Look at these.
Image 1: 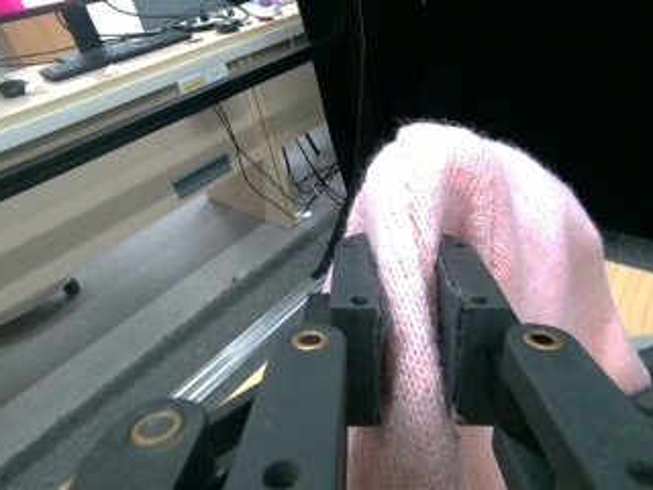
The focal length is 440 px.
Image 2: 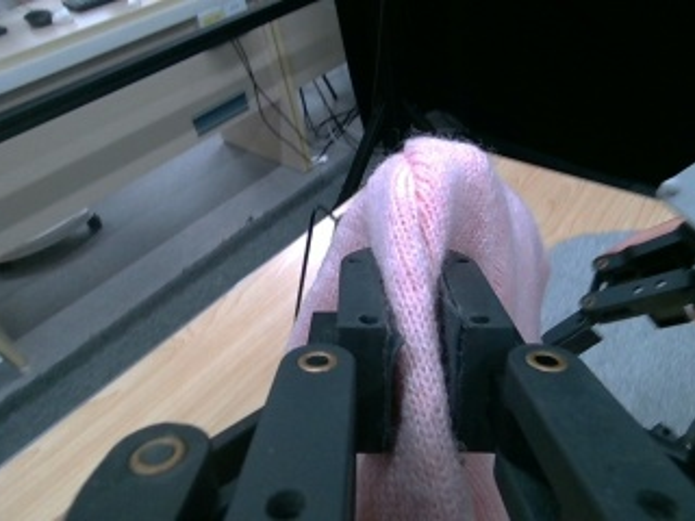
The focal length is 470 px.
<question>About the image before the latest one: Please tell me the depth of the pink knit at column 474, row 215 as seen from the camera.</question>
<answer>~0.11 meters</answer>
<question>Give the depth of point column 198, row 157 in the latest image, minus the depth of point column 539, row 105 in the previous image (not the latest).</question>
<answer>0.88 meters</answer>
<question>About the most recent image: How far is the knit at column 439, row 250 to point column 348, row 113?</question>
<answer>~2.23 meters</answer>
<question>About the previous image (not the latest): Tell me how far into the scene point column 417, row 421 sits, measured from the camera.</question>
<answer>~0.08 meters</answer>
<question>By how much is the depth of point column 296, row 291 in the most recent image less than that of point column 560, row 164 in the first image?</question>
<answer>0.72 meters</answer>
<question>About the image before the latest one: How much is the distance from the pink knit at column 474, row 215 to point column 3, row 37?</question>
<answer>~2.08 meters</answer>
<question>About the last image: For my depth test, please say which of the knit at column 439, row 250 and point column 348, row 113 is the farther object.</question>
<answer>point column 348, row 113</answer>
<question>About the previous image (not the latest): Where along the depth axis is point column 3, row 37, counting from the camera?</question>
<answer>~1.66 meters</answer>
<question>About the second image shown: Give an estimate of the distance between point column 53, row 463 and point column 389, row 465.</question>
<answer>~0.49 meters</answer>
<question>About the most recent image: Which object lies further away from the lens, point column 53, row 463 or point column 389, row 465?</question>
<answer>point column 53, row 463</answer>
